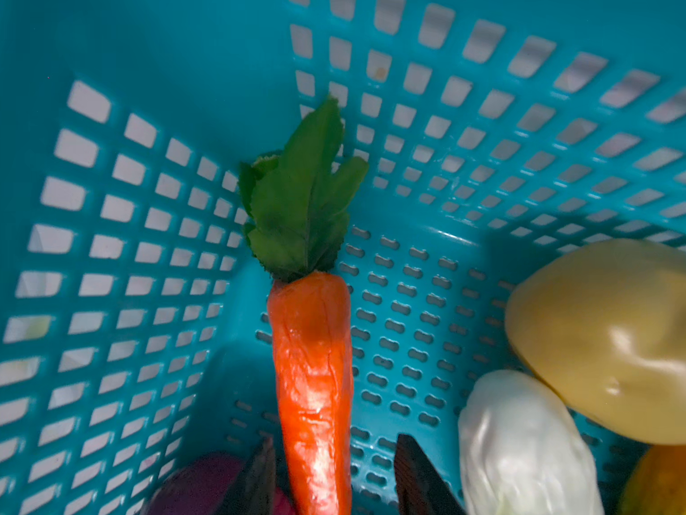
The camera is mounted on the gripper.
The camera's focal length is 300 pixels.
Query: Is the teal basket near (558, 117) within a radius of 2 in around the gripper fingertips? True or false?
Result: False
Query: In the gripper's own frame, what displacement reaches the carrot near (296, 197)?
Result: Left: 0.5 in, up: 2.5 in and forward: 1.6 in
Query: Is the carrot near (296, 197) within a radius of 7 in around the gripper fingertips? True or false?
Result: True
